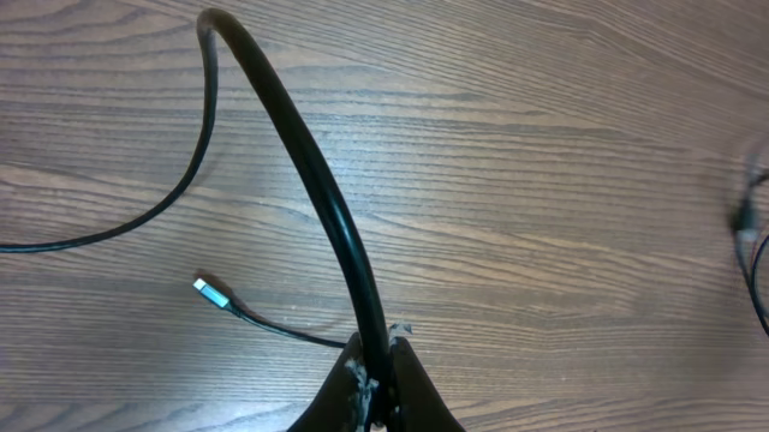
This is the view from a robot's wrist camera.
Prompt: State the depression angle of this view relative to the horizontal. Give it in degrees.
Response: 73°

